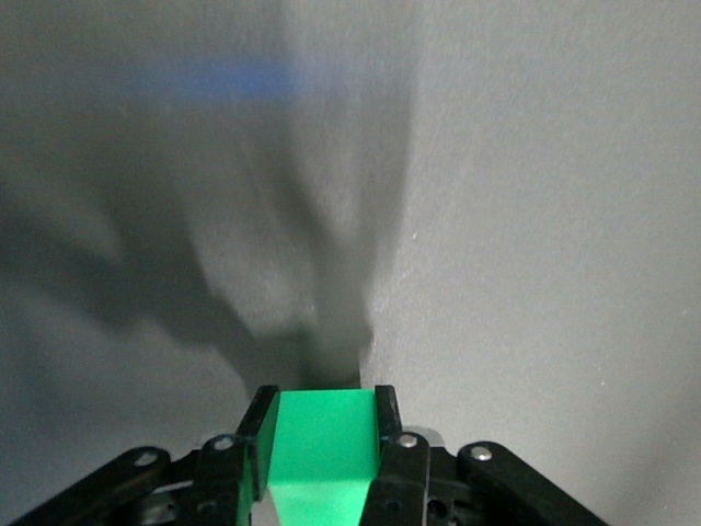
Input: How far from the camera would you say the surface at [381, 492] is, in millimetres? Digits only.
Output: 89
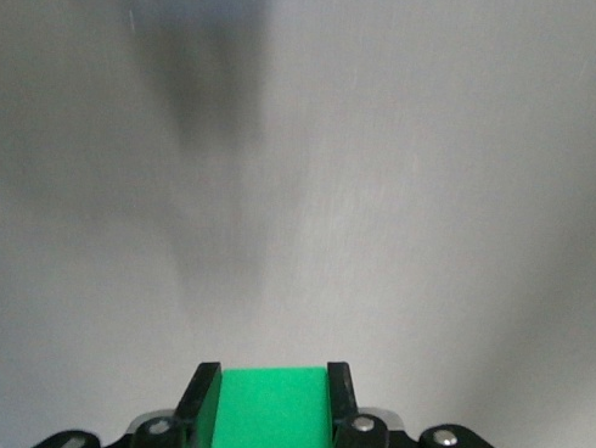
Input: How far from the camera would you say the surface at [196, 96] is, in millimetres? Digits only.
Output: 193
